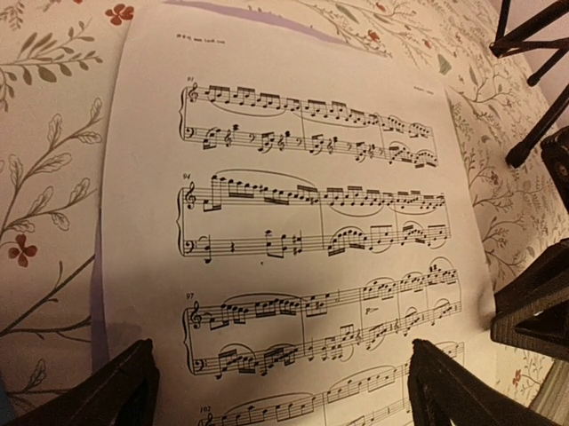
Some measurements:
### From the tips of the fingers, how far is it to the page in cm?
5.3 cm away.

